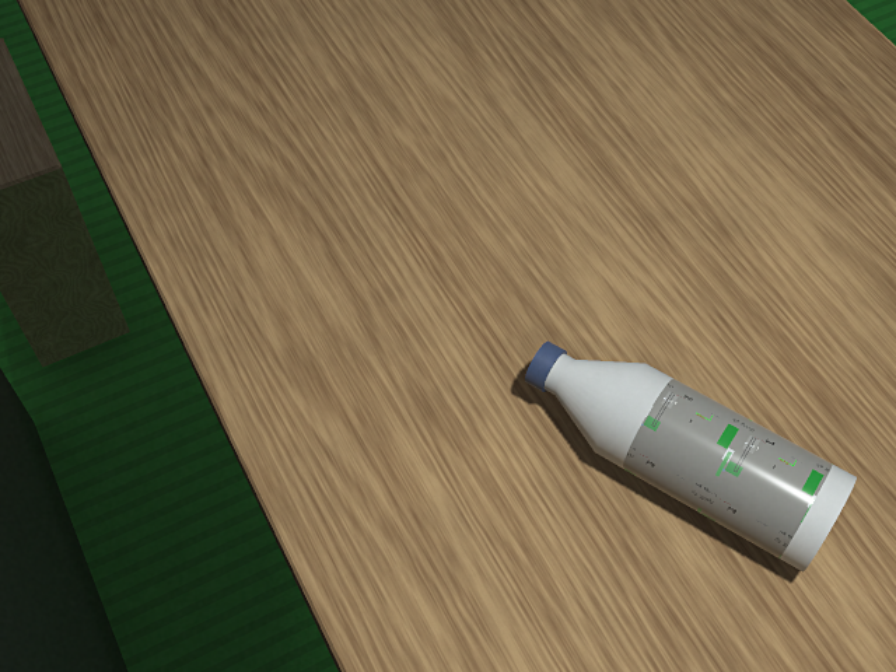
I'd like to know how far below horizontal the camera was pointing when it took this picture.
56 deg
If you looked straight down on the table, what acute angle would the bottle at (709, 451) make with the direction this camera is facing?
57 deg
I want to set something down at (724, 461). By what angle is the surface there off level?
26 deg
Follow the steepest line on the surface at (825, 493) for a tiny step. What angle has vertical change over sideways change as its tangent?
3 deg
